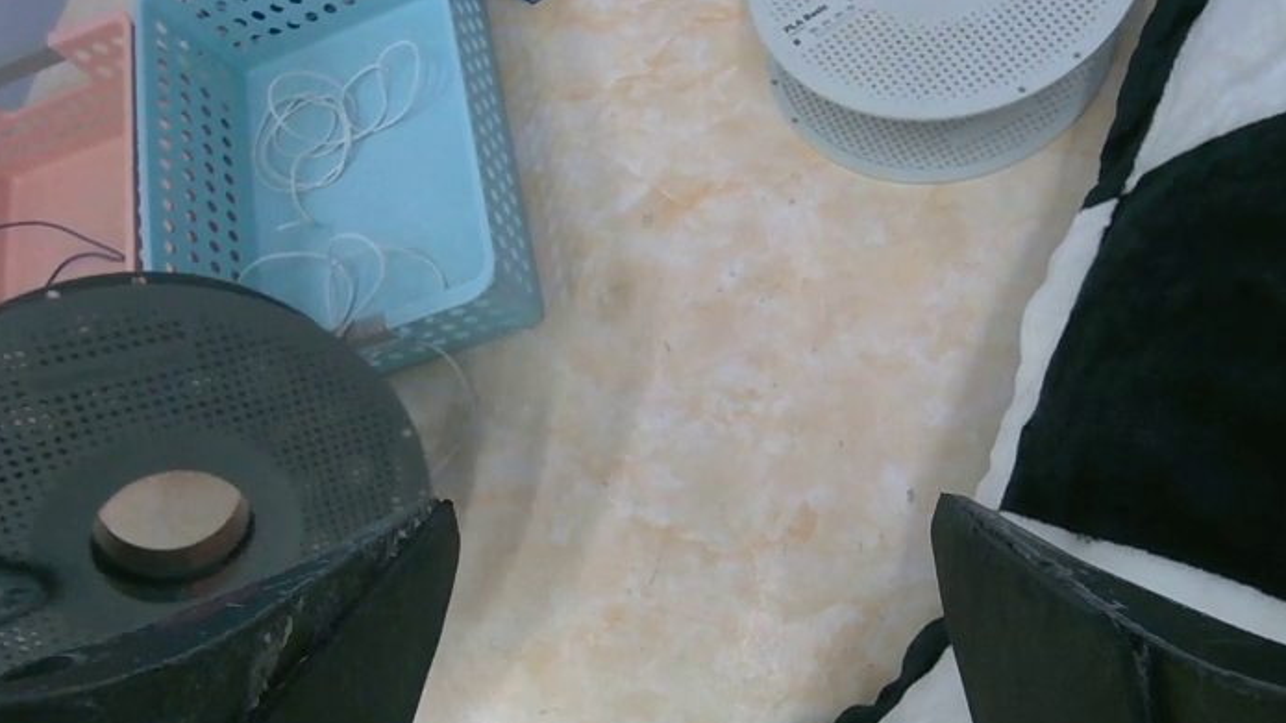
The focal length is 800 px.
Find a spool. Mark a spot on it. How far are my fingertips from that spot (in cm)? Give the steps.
Where the fingertips would meet: pixel (693, 511), depth ≈ 14.9 cm
Spool: pixel (940, 49), depth ≈ 39.3 cm
Ahead = object depth - fingertip depth = 39.3 - 14.9 = 24.4 cm
Right of the fingertips ≈ 11.6 cm
Down from the fingertips ≈ -19.4 cm
Straight-line distance = sqrt(ahead^2 + right^2 + down^2) = sqrt(24.4^2 + 11.6^2 + (-19.4)^2) = 33.3 cm
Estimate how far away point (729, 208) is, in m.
0.473
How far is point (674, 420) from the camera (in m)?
0.450
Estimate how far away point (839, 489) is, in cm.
42.0
